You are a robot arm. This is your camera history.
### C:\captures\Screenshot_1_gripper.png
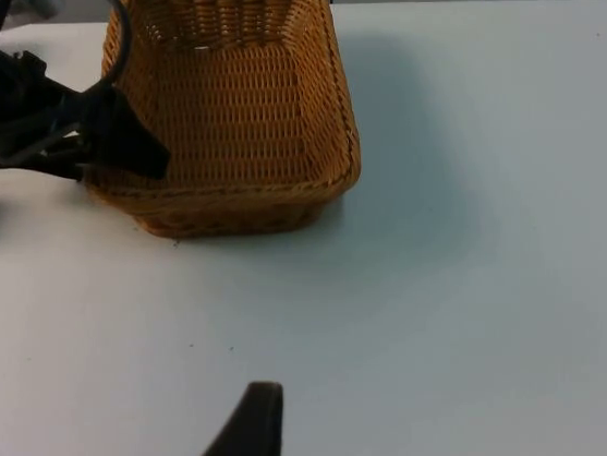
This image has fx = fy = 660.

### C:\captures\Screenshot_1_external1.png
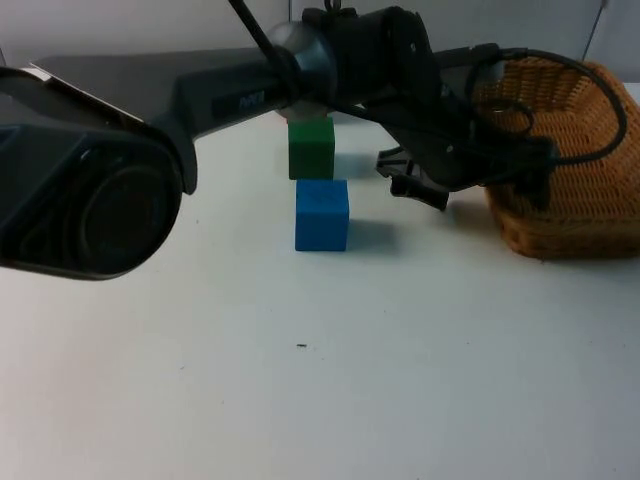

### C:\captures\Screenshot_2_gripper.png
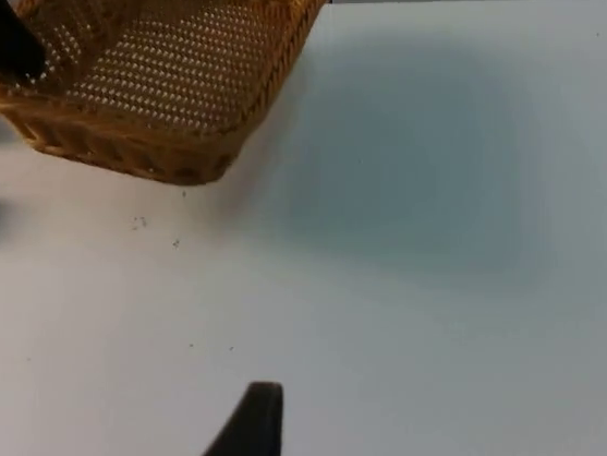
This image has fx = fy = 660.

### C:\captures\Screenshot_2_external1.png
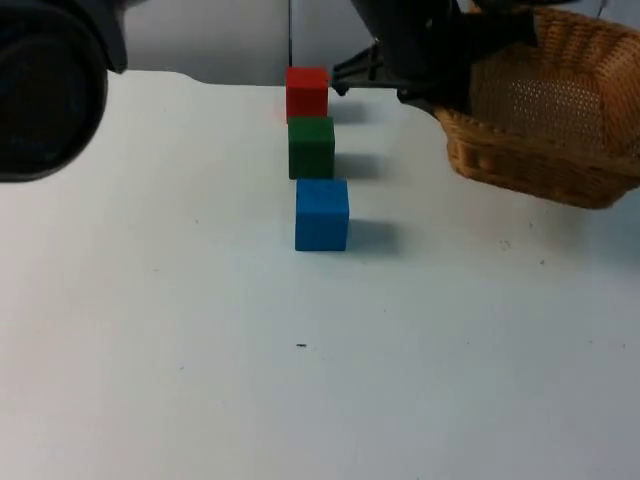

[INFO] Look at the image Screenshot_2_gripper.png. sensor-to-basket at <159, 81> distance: 54.2 centimeters
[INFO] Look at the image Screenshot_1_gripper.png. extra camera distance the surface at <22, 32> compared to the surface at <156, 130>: 11.6 centimeters
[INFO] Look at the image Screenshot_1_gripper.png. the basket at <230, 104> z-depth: 62.3 centimeters
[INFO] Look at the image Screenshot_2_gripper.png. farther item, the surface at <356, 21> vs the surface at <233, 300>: The surface at <356, 21>
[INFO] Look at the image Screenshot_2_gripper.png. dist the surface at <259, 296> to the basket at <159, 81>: 19.7 centimeters
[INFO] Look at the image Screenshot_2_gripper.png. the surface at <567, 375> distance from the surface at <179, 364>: 25.6 centimeters
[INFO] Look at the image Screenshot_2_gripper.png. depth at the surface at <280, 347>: 44.8 centimeters
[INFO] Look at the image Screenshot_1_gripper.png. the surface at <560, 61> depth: 68.3 centimeters
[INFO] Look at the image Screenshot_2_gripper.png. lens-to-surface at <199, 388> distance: 42.7 centimeters
